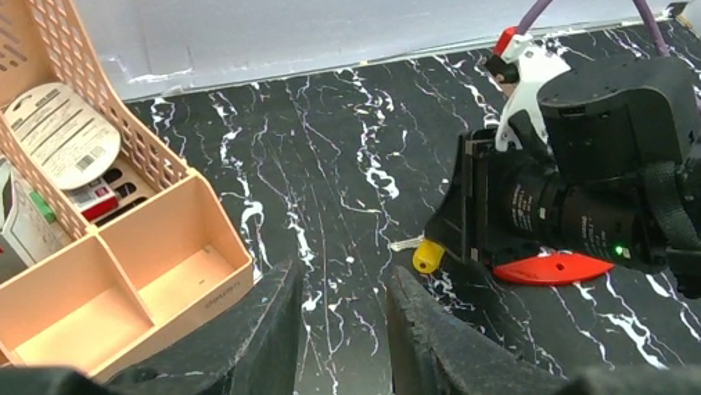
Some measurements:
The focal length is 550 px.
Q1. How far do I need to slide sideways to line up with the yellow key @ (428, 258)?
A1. 6.8cm to the right

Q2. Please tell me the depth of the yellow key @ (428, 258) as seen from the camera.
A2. 45.8cm

